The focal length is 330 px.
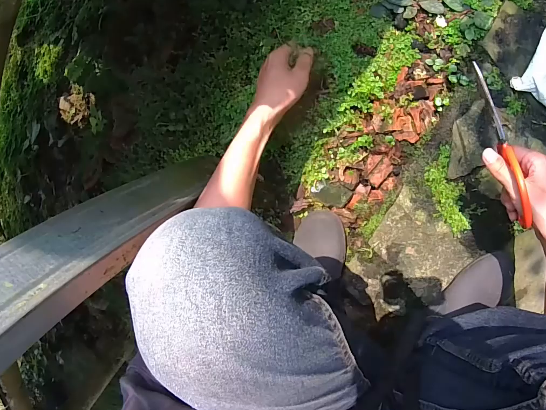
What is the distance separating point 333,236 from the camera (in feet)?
1.801

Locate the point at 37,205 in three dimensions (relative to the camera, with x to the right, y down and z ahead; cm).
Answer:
(-73.0, -1.6, 83.1)

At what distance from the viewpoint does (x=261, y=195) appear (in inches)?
22.71

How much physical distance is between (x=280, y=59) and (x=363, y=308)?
0.450m

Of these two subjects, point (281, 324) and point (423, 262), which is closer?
point (281, 324)

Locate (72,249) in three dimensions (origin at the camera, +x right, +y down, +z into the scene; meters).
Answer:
(-0.173, 0.034, 0.245)

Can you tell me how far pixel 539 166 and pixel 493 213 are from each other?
201 mm

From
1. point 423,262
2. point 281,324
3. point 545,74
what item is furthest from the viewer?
point 423,262

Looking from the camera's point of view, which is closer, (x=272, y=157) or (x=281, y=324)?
(x=281, y=324)

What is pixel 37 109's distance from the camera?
2.236 feet

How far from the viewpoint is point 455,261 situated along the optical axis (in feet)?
1.593

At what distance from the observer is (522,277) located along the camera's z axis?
45.3cm

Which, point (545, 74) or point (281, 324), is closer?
point (281, 324)

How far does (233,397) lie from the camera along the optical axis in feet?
0.525

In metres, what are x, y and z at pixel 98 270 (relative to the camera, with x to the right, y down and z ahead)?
(-0.151, 0.052, 0.253)

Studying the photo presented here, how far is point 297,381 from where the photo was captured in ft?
0.590

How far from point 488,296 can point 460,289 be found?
5.3 centimetres

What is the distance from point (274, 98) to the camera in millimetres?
408

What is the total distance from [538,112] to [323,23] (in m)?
0.362

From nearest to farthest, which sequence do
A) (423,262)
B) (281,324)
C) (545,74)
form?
(281,324), (545,74), (423,262)

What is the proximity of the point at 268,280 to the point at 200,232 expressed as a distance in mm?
47

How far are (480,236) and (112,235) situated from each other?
1.685 feet

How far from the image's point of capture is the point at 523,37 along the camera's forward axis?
13.71 inches
